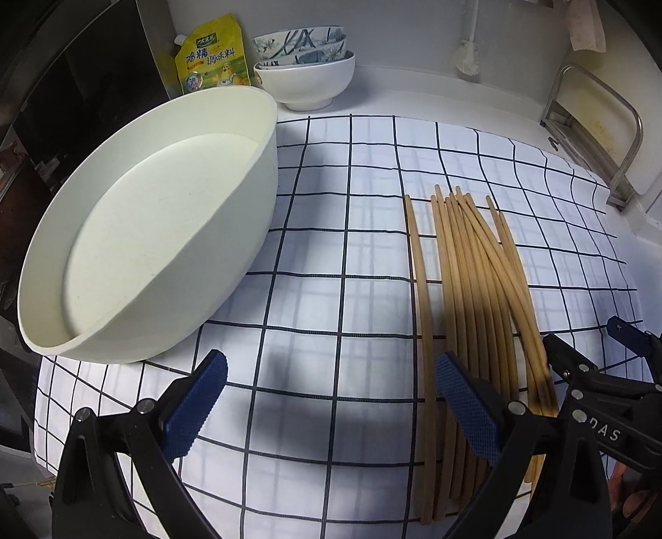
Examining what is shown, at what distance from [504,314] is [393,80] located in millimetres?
385

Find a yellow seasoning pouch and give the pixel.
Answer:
(211, 55)

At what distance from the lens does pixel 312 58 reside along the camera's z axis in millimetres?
222

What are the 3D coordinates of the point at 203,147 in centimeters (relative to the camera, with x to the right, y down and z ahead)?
(-13.9, -13.5, 23.7)

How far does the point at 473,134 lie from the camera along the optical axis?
224mm

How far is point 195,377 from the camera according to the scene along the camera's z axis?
8.2cm

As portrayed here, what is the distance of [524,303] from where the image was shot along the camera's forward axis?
0.483 ft

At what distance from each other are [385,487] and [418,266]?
5.62 inches

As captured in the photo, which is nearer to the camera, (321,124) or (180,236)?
(180,236)

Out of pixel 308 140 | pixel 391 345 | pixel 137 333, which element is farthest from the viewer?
pixel 308 140

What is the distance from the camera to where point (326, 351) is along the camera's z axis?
147 mm

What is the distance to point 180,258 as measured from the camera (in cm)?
9.3

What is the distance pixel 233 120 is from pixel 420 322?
25.8 cm

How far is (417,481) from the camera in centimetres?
10.3

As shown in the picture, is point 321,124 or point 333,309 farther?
point 321,124

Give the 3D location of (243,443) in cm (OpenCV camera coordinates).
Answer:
(-5.1, 9.9, 11.8)

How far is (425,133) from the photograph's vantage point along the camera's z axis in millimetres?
237

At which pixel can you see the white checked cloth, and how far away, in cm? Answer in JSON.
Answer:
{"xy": [333, 249], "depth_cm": 18.3}

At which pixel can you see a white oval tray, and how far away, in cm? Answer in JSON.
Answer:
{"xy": [156, 232], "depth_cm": 17.8}

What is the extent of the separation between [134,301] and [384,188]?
199 mm
